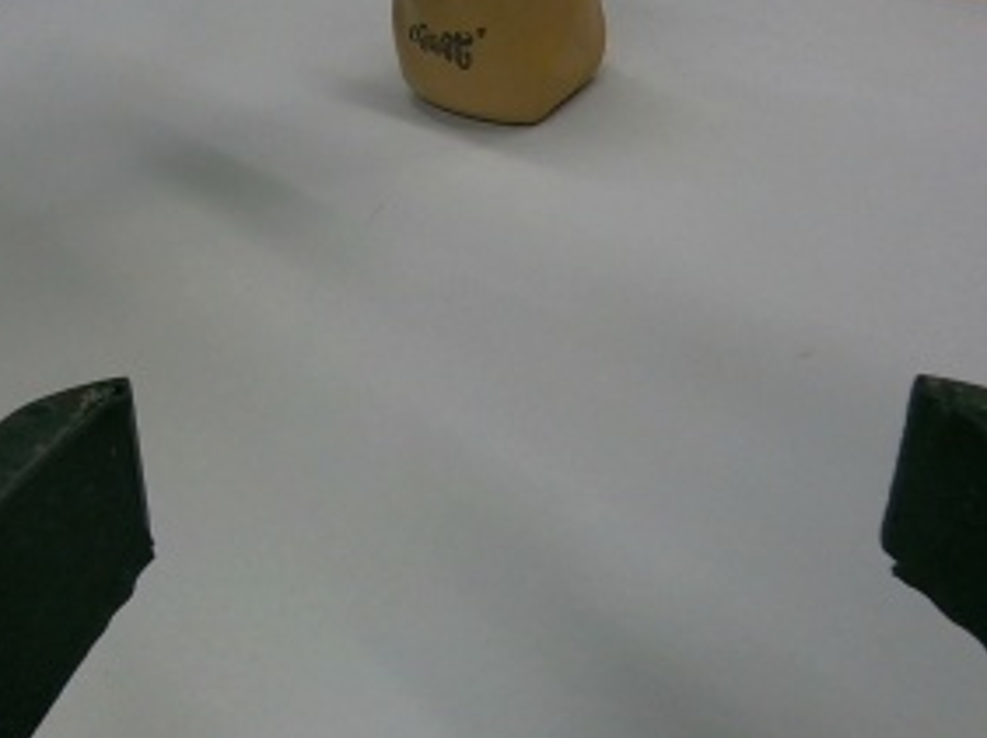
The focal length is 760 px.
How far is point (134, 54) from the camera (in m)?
0.41
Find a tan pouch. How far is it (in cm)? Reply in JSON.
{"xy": [498, 12], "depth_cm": 26.5}
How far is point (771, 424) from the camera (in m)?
0.18
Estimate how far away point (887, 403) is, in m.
0.18
